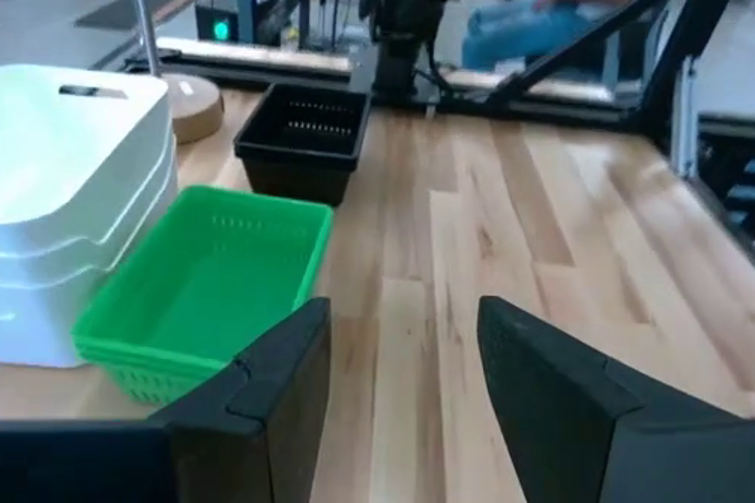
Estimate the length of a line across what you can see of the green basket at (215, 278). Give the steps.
Real size ≈ 16.9 cm
Edges: (123, 389), (283, 200)
Apparent size = sqrt((283 - 123)^2 + (389 - 200)^2) = 248 px
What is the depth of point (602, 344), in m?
0.383
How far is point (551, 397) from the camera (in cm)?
7.3
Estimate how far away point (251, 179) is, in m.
0.481
